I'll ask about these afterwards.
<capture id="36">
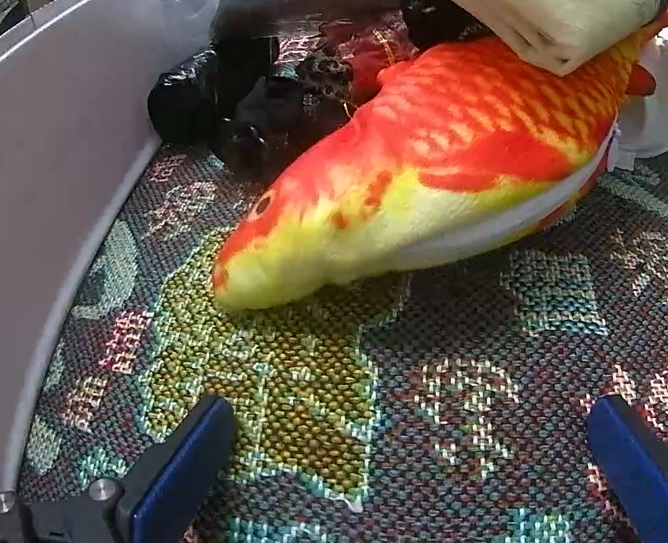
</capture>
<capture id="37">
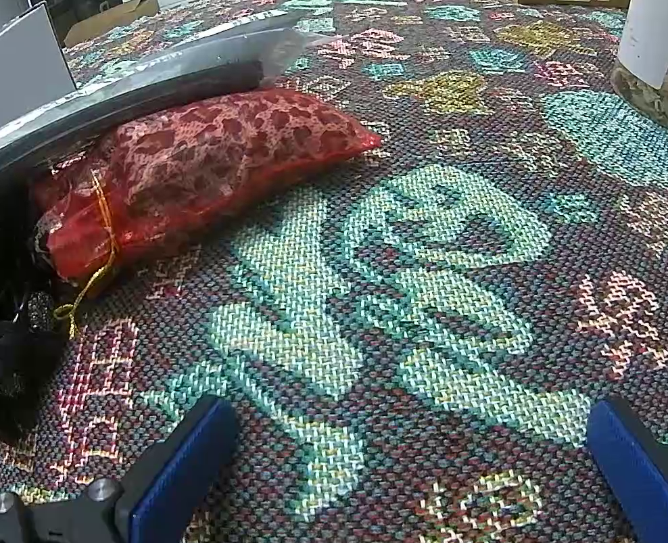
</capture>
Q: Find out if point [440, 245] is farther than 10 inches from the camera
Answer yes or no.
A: no
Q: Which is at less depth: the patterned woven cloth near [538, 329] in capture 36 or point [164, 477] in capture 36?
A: point [164, 477] in capture 36
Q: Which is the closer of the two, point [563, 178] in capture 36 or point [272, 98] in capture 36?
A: point [563, 178] in capture 36
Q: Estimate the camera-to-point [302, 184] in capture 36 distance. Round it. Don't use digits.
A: five inches
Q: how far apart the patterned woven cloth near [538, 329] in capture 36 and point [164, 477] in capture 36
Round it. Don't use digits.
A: four inches
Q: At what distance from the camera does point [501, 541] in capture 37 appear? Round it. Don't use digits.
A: three inches
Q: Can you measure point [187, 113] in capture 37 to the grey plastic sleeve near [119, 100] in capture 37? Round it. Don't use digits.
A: one inch
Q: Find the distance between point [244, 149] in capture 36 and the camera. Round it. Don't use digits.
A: seven inches
